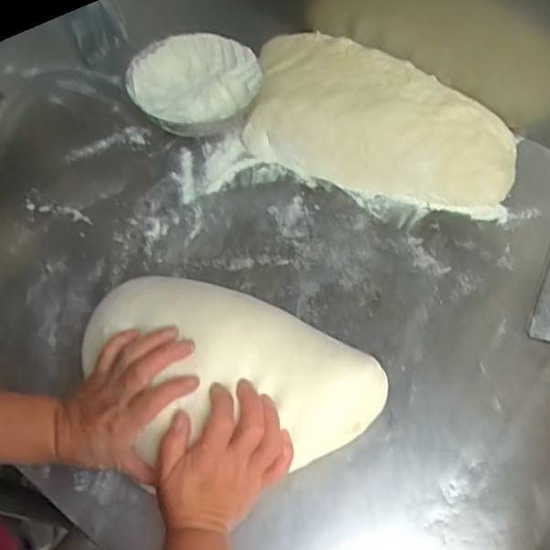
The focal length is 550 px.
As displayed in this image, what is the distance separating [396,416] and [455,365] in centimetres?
9.0

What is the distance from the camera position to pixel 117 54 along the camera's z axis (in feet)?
2.935

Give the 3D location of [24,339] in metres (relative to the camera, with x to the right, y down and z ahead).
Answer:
(-0.299, 0.077, 0.658)

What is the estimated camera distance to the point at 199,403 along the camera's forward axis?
49.1 cm

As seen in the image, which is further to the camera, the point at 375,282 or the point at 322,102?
the point at 322,102

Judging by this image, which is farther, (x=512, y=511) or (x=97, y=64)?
(x=97, y=64)

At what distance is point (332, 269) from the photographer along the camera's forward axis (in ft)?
2.249

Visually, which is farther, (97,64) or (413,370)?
(97,64)

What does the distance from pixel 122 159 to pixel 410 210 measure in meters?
0.406

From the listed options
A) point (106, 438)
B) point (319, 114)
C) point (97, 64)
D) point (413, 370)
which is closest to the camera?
point (106, 438)

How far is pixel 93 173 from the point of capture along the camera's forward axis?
781 mm

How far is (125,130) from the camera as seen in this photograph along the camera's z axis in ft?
2.661

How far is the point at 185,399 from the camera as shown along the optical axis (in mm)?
486

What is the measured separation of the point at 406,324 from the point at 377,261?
8.8cm

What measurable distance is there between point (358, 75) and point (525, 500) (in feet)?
1.836

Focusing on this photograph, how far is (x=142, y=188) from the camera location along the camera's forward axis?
0.753 meters

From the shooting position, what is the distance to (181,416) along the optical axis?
48.3 cm

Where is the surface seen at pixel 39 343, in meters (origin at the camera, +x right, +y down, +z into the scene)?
(-0.277, 0.081, 0.650)

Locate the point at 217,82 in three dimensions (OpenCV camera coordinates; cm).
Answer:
(-8.6, -28.8, 82.7)

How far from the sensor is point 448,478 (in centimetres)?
55.9

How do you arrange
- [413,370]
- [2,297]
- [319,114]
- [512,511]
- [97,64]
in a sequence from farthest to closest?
1. [97,64]
2. [319,114]
3. [2,297]
4. [413,370]
5. [512,511]

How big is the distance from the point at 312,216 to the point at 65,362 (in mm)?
347

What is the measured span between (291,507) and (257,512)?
36 mm
